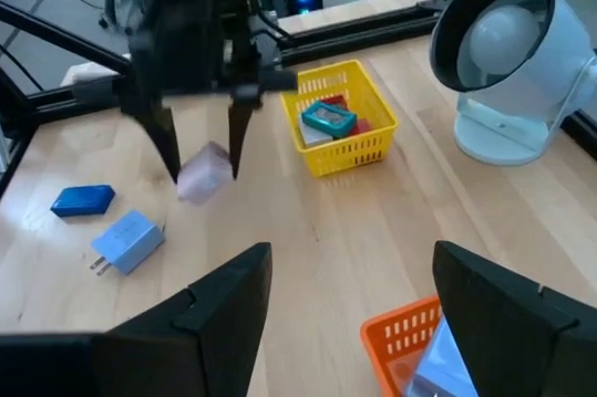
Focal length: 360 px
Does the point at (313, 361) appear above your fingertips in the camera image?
no

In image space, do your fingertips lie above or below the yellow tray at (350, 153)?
below

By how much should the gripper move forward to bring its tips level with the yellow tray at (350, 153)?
290 mm

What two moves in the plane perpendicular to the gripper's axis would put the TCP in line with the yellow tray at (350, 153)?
19 mm right, 38 mm down

